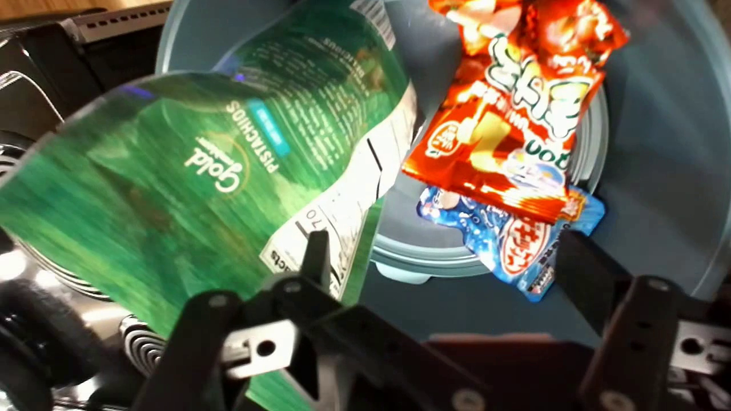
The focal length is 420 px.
(1) How far away does the surface at (199,387) sit from the point where this was shot?
Options: 9 inches | 3 inches | 5 inches | 16 inches
Solution: 3 inches
(2) How far away from the viewer does the surface at (651,85) sit?
Options: 15 inches | 5 inches | 8 inches
Solution: 8 inches
(3) How far away does the surface at (564,280) sit from the point where this was shot?
Options: 6 inches | 3 inches | 12 inches
Solution: 6 inches
